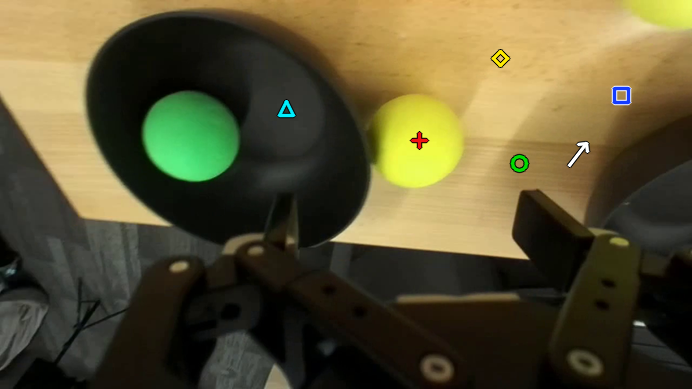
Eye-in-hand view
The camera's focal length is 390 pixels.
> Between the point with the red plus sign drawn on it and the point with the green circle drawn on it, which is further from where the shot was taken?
The point with the green circle drawn on it
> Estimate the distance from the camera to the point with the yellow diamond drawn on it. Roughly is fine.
About 239 millimetres
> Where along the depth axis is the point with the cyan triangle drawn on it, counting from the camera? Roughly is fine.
About 279 millimetres
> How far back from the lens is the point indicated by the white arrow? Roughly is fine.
About 269 millimetres
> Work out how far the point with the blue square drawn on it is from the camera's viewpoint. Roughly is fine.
About 244 millimetres
